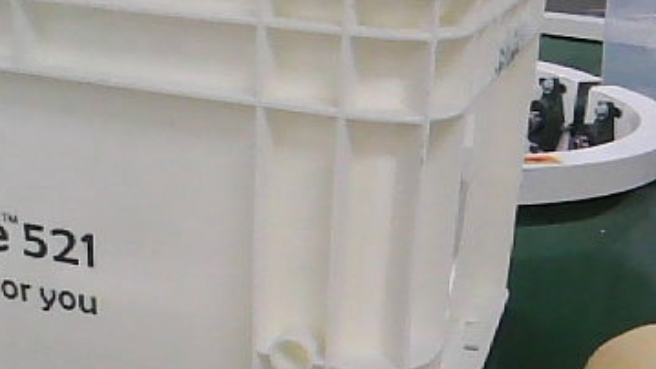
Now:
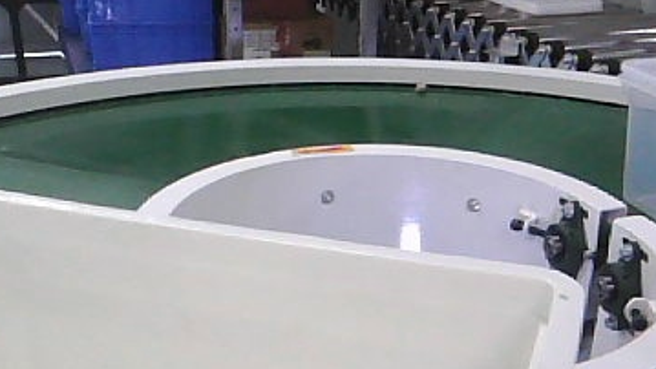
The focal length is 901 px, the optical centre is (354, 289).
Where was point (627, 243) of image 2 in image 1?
[602, 104]
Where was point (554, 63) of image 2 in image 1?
hidden
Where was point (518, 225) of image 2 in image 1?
hidden
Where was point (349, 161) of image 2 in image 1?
hidden
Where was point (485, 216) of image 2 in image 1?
hidden
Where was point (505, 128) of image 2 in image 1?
hidden
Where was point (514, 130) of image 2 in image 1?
hidden
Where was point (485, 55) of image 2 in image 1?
hidden
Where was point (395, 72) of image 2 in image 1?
hidden
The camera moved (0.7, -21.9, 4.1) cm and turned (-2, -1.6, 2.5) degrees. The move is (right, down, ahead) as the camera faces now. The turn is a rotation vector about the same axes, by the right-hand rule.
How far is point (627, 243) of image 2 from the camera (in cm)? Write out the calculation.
Match in image 1: (602, 104)
Lens distortion: small
With the camera's turn undone = (602, 104) rotated by (2, 1.6, -2.5) degrees = (622, 58)
Disparity in y = 58 - 243 = -185 px
Pixels from centre = 58 - 289 = -231 px
Depth = (focal length × move down - pixels from centre × move ahead) / disparity = (901 × (-21.9) - (-231) × 4.1) / (-185) = (-19731.9 - (-947.1)) / (-185) = -18784.8 / (-185) = 101.5 cm
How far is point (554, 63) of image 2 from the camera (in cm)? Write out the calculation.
Match in image 1: hidden, so can't triangulate
Depth by eye ≈ 235.7 cm
